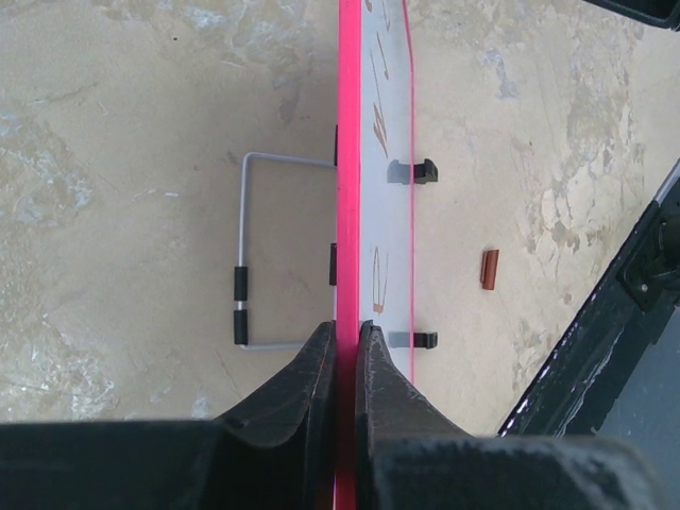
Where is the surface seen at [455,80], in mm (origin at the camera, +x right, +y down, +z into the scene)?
(115, -174, 448)

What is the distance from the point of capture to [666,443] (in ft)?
1.820

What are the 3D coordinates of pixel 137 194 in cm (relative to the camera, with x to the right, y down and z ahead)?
(-14.3, -4.3, 33.6)

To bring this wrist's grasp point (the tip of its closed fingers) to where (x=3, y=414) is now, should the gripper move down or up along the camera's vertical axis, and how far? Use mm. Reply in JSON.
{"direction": "down", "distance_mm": 76}

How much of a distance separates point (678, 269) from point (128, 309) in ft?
2.012

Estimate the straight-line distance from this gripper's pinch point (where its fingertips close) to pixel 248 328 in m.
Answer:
0.229

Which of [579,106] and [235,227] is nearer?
[235,227]

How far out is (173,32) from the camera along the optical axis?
0.348 m

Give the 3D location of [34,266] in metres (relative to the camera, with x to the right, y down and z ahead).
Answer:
(-0.199, 0.007, 0.311)

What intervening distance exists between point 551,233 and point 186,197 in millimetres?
381

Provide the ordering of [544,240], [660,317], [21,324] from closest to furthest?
[21,324]
[544,240]
[660,317]

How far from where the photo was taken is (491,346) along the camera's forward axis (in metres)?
0.457

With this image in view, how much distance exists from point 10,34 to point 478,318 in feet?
1.418

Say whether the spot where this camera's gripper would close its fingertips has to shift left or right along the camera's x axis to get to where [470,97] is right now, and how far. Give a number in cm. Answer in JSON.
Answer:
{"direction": "right", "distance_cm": 12.9}

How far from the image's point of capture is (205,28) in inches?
14.07

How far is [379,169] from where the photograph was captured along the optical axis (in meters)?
0.171

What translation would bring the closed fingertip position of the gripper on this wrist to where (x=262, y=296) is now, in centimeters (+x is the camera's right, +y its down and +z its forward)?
(-6.4, 0.8, 21.9)

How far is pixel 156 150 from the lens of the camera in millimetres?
341

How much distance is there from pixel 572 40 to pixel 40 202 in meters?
0.556

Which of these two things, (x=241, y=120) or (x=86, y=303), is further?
(x=241, y=120)

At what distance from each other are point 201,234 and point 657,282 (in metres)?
0.552

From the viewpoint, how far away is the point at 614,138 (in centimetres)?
54.1

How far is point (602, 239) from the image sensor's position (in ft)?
1.730

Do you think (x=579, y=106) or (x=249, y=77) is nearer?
(x=249, y=77)

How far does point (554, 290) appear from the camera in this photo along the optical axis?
0.493 meters

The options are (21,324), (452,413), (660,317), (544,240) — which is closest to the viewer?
(21,324)

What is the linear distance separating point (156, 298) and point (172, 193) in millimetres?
77
